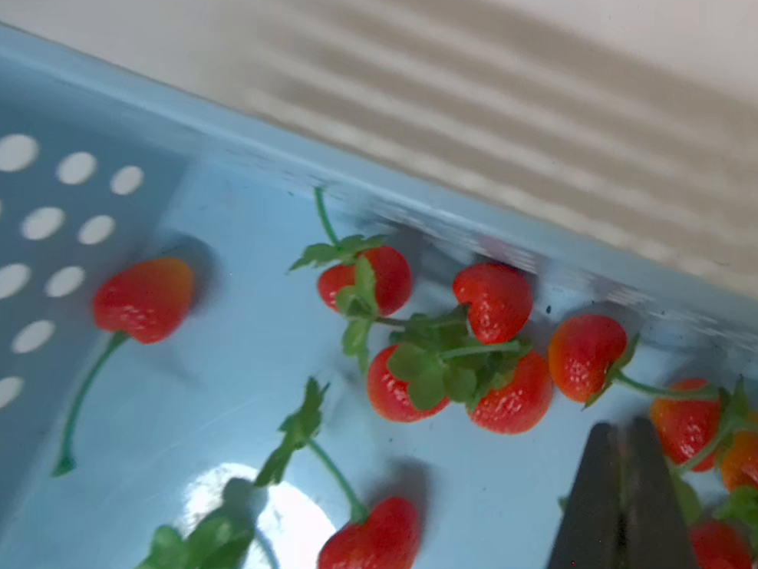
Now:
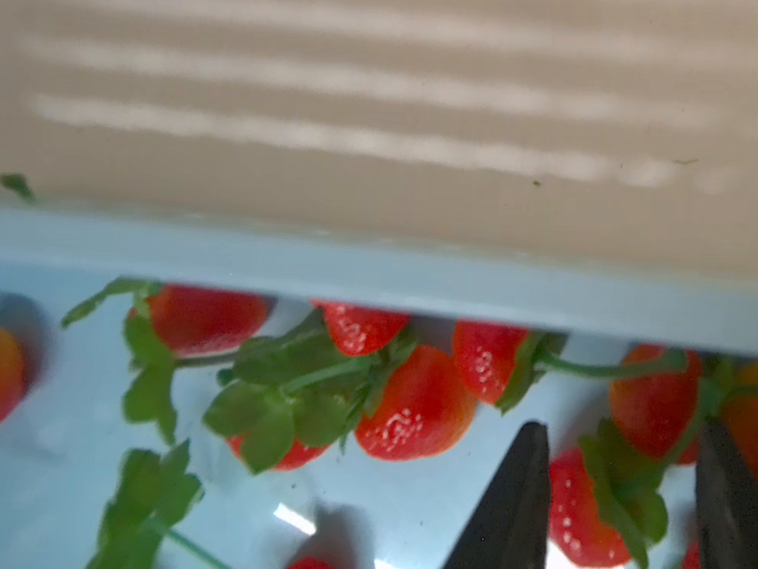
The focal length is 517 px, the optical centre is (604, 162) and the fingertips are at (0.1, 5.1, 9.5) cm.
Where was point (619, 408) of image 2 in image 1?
[660, 419]
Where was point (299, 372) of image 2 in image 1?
[450, 346]
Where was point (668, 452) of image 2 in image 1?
[690, 458]
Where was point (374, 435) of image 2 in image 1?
[491, 404]
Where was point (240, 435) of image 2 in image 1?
[403, 381]
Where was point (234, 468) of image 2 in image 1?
[349, 414]
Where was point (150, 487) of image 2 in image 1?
[315, 409]
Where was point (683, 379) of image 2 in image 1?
[712, 408]
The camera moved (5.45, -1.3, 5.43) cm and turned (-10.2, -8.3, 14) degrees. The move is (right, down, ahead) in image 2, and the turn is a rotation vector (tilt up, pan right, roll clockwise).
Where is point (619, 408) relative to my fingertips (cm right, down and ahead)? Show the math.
Match in image 1: (660, 419)
Lens distortion: small
Without the rotation = (660, 419) rotated by (10.2, 8.3, -14) degrees = (779, 291)
Parallax in x = 779 − 619 = 160 px
Pixels from centre = 779 − 604 = 175 px
Depth = (focal length × move right − pixels from centre × move ahead) ÷ parallax = (517 × 5.45 − 175 × 5.43) ÷ 160 = (2817.65 − 950.25) ÷ 160 = 1867.4 ÷ 160 = 11.7 cm
Right of the camera ≈ 0.4 cm
Down from the camera ≈ 5.2 cm
Offset = (right, down, depth) − fingertips = (0.4, 5.2, 11.7) − (0.1, 5.1, 9.5) = (0.3, 0.1, 2.2) cm
If I closed now, would that point be between the fingertips? no
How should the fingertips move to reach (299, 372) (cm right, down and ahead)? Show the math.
Match in image 1: (450, 346)
Lens distortion: small
Without the rotation = (450, 346) rotated by (10.2, 8.3, -14) degrees = (568, 265)
Parallax in x = 568 − 299 = 269 px
Pixels from centre = 568 − 604 = -36 px
Depth = (focal length × move right − pixels from centre × move ahead) ÷ parallax = (517 × 5.45 − (-36) × 5.43) ÷ 269 = (2817.65 − (-195.48)) ÷ 269 = 3013.13 ÷ 269 = 11.2 cm
Right of the camera ≈ -6.6 cm
Down from the camera ≈ 4.3 cm
Offset = (right, down, depth) − fingertips = (-6.6, 4.3, 11.2) − (0.1, 5.1, 9.5) = (-6.7, -0.8, 1.7) cm
If I closed now, would that point be between the fingertips? no
